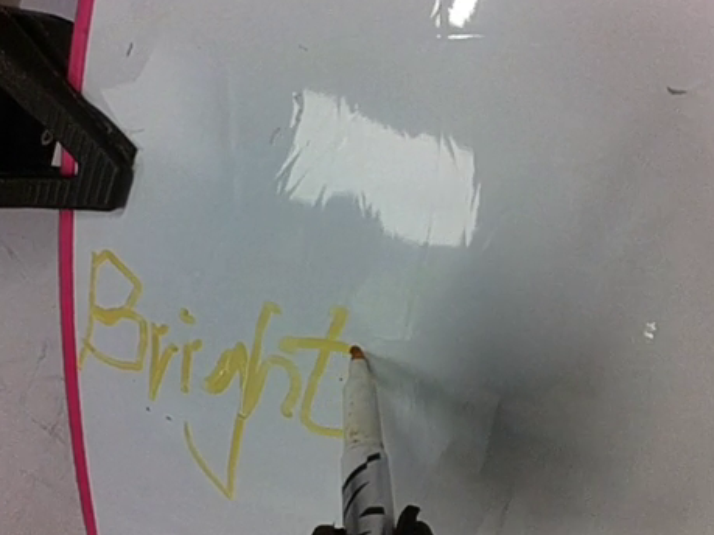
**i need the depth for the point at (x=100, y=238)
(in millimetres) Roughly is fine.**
152

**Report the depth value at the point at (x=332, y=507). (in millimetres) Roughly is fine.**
149

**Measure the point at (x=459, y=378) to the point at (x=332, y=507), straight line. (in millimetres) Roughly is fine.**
59

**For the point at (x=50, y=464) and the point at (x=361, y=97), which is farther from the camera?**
point at (x=50, y=464)

